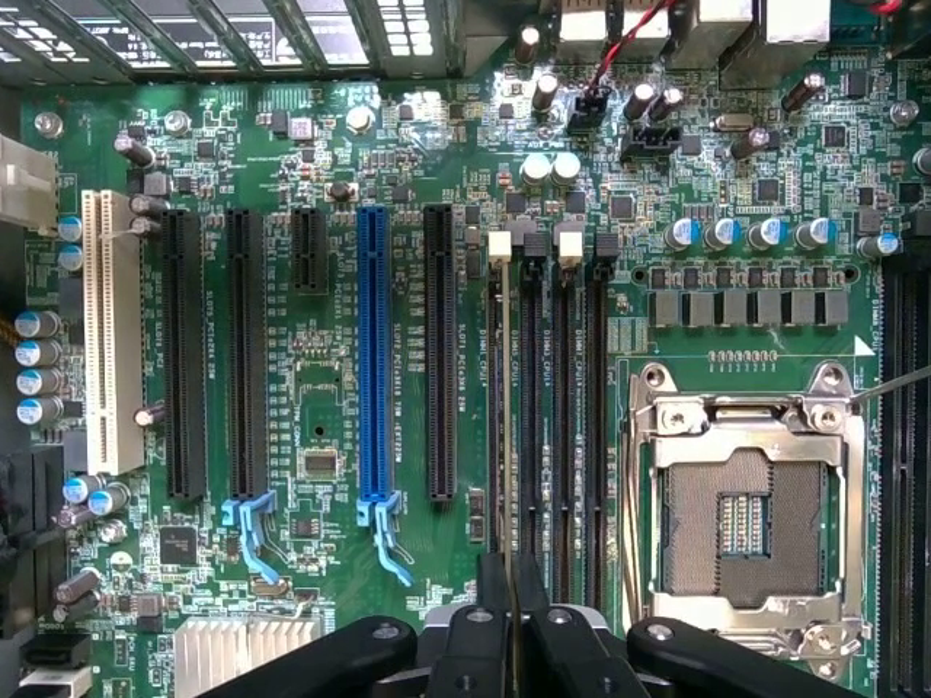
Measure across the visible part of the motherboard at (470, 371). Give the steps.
Real size ≈ 26.9 cm
Edge pixels: (28, 372), (879, 371)
Size in the image = √((879 − 28)² + (372 − 371)²) = 851 px
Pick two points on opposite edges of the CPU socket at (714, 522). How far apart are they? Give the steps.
Real size ≈ 7.7 cm
Edge pixels: (624, 523), (863, 521)
Size in the image = √((863 − 624)² + (523 − 521)²) = 239 px
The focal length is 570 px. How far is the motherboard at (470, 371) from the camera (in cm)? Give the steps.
Depth = focal length × real size / size in the image = 570 × 26.9 / 851 = 18.0 cm
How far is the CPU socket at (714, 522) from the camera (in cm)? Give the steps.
Depth = focal length × real size / size in the image = 570 × 7.7 / 239 = 18.4 cm
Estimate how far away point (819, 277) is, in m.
0.180
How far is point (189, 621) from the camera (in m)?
0.183
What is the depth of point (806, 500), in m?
0.180
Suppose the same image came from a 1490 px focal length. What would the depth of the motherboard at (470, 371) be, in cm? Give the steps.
Depth = focal length × real size / size in the image = 1490 × 26.9 / 851 = 47.1 cm
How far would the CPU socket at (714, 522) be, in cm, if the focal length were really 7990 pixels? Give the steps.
Depth = focal length × real size / size in the image = 7990 × 7.7 / 239 = 257.4 cm
